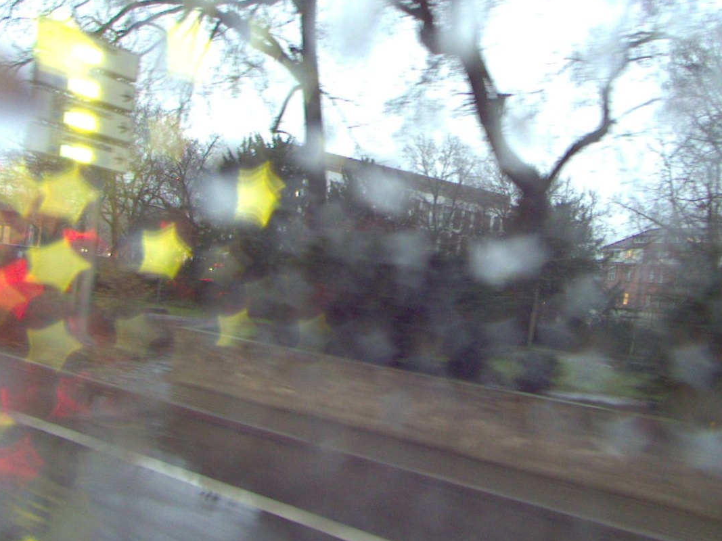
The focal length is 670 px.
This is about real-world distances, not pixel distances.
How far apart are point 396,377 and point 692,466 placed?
3254 millimetres

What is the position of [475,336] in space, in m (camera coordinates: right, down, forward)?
(1.62, 0.90, 9.30)

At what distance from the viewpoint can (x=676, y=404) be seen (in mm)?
7780

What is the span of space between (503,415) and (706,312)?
107 inches

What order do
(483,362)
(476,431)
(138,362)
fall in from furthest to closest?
(138,362)
(483,362)
(476,431)

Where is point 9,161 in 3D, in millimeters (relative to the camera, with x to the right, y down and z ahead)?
(-5900, -1739, 11776)

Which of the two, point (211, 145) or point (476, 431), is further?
point (211, 145)

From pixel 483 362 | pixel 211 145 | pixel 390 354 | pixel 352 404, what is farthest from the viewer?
pixel 211 145

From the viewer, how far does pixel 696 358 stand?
757 cm

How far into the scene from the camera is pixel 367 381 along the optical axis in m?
7.94

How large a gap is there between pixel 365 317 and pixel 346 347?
578 mm

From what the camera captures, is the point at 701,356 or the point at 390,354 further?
the point at 390,354

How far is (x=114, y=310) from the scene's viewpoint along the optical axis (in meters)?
15.2

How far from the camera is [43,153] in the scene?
468 inches

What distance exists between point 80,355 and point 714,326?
32.1ft

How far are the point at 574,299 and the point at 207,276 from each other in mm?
23445

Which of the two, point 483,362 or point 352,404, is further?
point 483,362

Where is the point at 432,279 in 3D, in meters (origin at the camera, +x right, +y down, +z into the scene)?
(1.06, 0.14, 9.73)

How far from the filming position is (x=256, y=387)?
29.3 ft

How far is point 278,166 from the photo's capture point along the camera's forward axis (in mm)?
35497

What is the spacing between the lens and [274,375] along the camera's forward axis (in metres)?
8.77

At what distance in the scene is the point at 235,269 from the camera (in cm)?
3287

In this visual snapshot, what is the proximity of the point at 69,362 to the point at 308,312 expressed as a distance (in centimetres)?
423
